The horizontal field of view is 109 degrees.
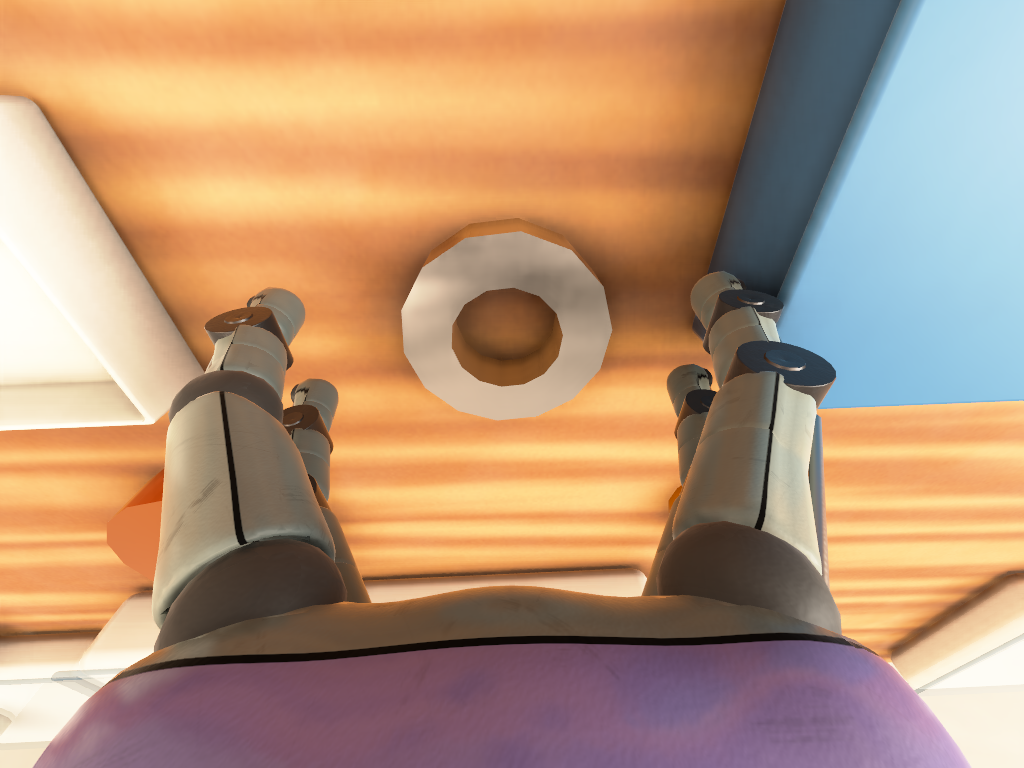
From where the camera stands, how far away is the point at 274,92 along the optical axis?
4.64 inches

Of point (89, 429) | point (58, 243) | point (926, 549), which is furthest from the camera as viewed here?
point (926, 549)

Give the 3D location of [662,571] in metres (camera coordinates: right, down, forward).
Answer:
(0.020, 0.025, 0.048)

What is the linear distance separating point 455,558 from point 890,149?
0.307m

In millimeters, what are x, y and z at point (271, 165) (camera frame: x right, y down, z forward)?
(-86, -78, 129)

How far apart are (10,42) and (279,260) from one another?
0.086 m

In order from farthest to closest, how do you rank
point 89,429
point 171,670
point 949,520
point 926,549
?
point 926,549
point 949,520
point 89,429
point 171,670

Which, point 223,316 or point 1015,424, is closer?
point 223,316

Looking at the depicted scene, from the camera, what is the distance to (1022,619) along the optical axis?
1.035ft

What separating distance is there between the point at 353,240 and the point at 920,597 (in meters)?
0.569

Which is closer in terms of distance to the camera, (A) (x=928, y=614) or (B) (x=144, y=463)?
(B) (x=144, y=463)

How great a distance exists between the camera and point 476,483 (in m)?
0.233

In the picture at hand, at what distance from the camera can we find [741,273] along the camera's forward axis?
0.133 meters

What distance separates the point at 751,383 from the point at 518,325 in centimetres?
11.2

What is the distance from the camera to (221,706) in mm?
28

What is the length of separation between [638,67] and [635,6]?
0.014m

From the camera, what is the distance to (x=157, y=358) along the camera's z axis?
0.154 metres

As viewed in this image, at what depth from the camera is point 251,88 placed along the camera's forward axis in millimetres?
117

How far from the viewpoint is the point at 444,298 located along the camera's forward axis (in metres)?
0.137

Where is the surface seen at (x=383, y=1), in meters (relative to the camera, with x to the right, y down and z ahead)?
(-0.038, -0.112, 0.107)

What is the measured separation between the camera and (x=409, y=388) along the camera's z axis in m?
0.188

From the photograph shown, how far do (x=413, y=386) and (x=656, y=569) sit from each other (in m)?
0.141

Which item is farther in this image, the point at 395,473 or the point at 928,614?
the point at 928,614
